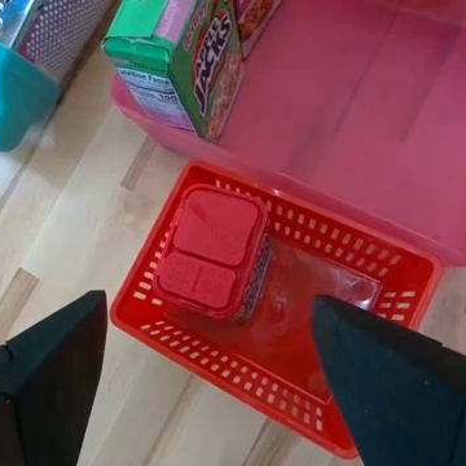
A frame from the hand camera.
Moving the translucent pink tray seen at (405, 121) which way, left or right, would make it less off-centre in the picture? left
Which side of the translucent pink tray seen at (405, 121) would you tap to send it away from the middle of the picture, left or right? left
